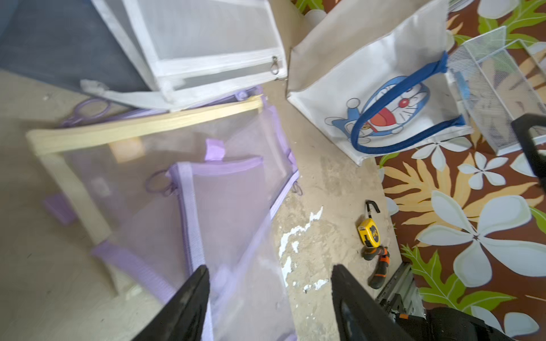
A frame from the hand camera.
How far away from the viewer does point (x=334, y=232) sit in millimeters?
360
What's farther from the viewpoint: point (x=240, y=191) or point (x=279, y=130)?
point (x=279, y=130)
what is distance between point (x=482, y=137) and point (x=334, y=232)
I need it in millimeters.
550
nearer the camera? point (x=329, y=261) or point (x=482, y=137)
point (x=329, y=261)
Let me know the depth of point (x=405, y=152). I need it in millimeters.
674
